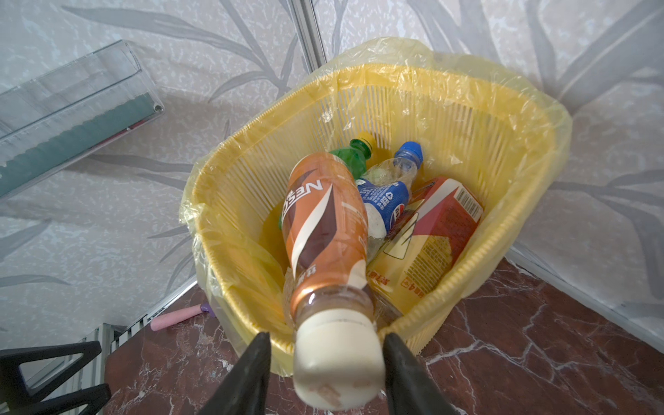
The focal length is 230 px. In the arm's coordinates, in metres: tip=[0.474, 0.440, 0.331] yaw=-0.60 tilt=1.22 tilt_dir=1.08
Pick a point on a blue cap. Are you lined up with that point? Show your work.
Blue cap: pixel (409, 150)
Where the gripper would land, going straight down: (320, 342)
Gap right in the picture ≈ 0.083 m
Gap up in the picture ≈ 0.201 m
Picture right, in the arm's axes = (cos(yaw), sin(yaw)) = (cos(-0.60), sin(-0.60)) = (0.825, -0.565)
Picture up, in the arm's axes = (-sin(yaw), cos(yaw)) = (0.565, 0.825)
Move = gap right * picture right + gap up * picture up = 0.083 * (0.825, -0.565) + 0.201 * (0.565, 0.825) = (0.182, 0.119) m
New position = tip + move = (0.474, 0.440) + (0.182, 0.119) = (0.656, 0.559) m
Distance to move = sqrt(0.182^2 + 0.119^2) = 0.217 m
Lined up (within 0.02 m)? 0.217 >= 0.02, so no
